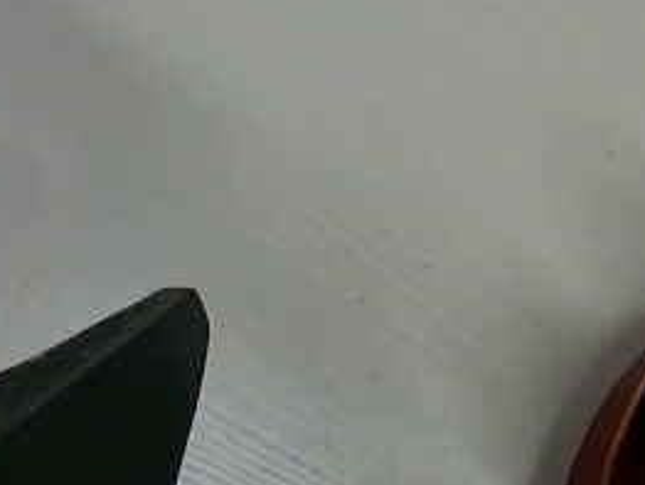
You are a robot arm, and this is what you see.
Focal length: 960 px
How far from the camera would you say the spot at pixel x=129, y=220 is? A rough figure will do. Answer: 27 centimetres
The spot at pixel x=574, y=427 is how far from the camera? A rough figure will do. Answer: 34 centimetres
the depth at the spot at pixel x=252, y=75? A rough figure will do. Answer: 30 centimetres
Let me check the distance from the spot at pixel x=252, y=75 to the spot at pixel x=562, y=412. A rough figure will do. Answer: 16 centimetres
what depth is the spot at pixel x=99, y=102 at
A rough figure will do. Answer: 27 centimetres
Compare the spot at pixel x=473, y=45 with the spot at pixel x=365, y=331: which one is closer to the camera? Answer: the spot at pixel x=365, y=331
What's the distance to the spot at pixel x=562, y=412 from the camera position? A rough figure will do. Answer: 34 centimetres
